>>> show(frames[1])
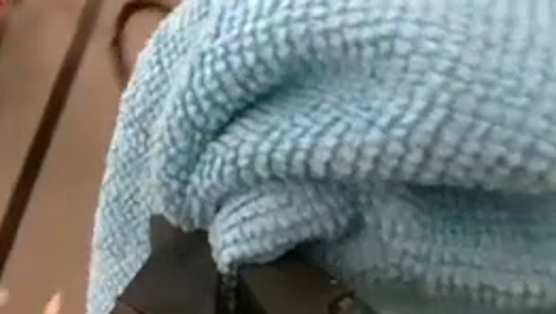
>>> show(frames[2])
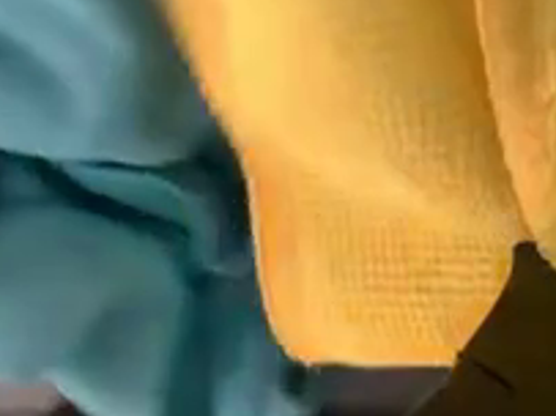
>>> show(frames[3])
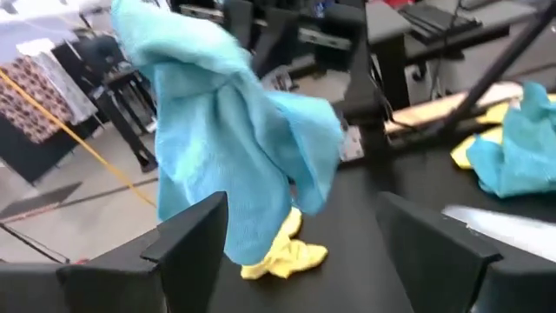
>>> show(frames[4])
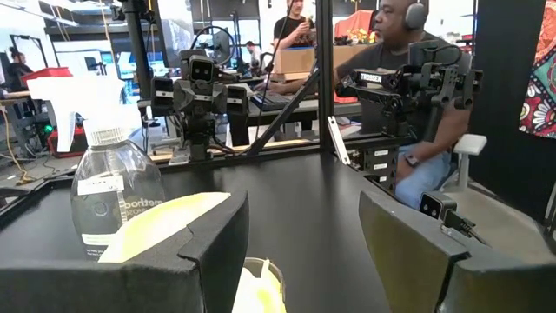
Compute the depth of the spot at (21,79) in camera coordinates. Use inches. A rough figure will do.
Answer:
151 in
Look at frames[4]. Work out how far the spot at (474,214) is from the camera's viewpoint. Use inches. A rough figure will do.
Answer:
77 in
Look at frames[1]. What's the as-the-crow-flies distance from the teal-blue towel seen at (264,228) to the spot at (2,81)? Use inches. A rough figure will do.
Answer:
78 in
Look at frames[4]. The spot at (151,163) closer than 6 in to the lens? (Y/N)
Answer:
N
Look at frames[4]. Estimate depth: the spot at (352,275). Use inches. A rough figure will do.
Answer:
13 in
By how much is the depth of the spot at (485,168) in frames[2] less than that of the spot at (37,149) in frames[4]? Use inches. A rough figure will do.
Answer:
150 in
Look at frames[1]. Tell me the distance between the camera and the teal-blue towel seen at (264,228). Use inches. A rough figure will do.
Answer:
4 in
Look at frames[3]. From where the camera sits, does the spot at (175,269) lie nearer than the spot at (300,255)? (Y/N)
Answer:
Y
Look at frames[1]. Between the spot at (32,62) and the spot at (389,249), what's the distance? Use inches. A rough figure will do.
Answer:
76 in
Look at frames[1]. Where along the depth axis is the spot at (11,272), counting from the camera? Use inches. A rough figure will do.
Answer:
63 in
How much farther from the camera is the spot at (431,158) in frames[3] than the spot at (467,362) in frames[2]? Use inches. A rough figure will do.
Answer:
19 in
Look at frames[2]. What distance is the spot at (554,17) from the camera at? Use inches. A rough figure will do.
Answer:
4 in
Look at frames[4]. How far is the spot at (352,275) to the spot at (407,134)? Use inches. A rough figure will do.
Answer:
26 in
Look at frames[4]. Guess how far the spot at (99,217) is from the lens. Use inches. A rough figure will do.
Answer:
10 in
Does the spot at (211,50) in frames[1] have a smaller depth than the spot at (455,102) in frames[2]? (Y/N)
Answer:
Y
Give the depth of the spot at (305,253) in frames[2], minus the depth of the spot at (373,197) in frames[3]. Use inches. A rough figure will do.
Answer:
-15 in
